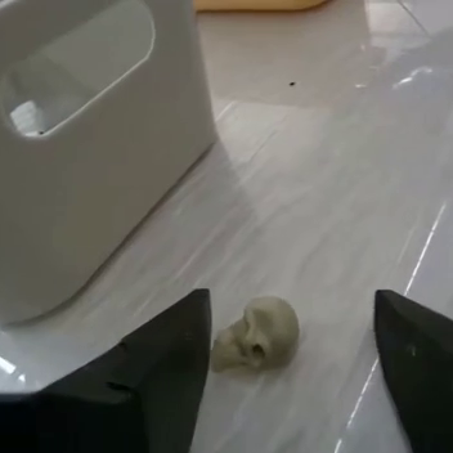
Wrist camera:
From this photo, how wide is the tiny tan skull?
Options: 5.1cm | 3.3cm | 2.1cm
2.1cm

How far back from the lens is the grey tray?
Options: 4.8cm | 2.3cm | 10.2cm
10.2cm

